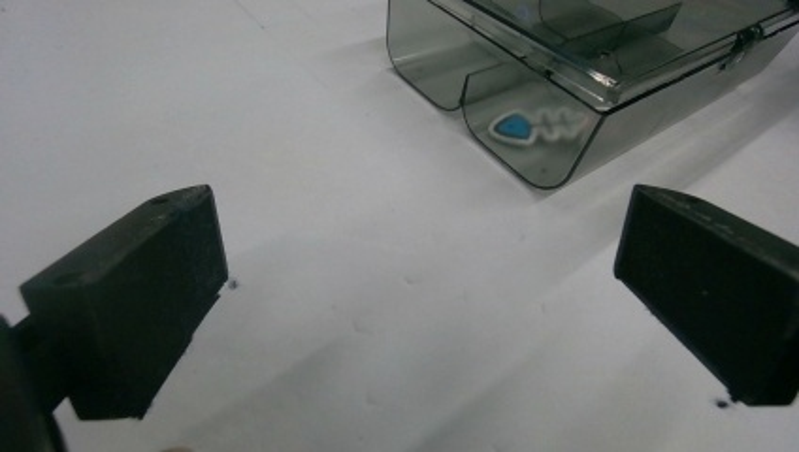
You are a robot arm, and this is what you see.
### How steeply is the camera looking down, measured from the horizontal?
approximately 51°

